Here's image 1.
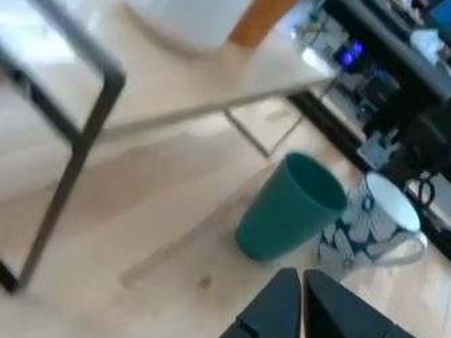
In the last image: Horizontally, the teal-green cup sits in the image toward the right.
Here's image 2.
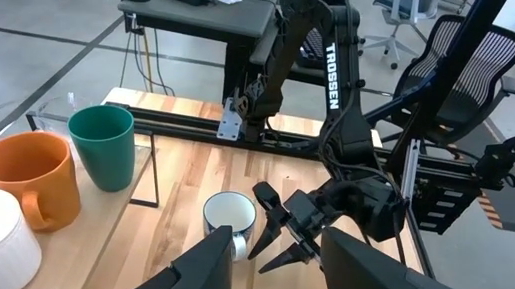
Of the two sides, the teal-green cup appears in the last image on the left.
